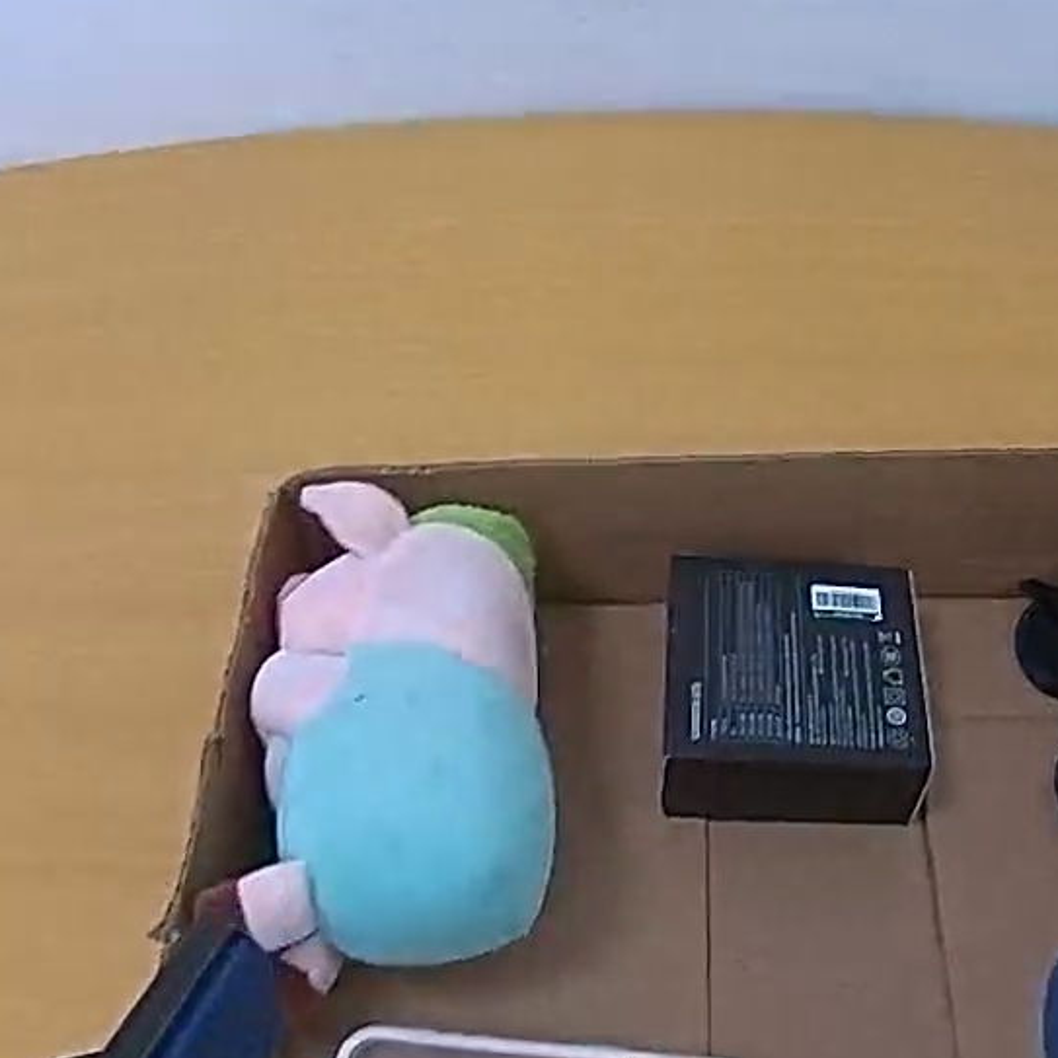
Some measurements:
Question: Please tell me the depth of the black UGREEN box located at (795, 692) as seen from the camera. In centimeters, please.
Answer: Approximately 45.4 centimeters.

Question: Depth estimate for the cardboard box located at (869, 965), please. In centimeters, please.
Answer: I'd say 42.7 centimeters.

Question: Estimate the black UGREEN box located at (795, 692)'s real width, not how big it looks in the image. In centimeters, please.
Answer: Looks like 10.0 centimeters.

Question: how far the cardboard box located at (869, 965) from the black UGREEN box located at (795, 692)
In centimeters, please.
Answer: I'd say 10.7 centimeters.

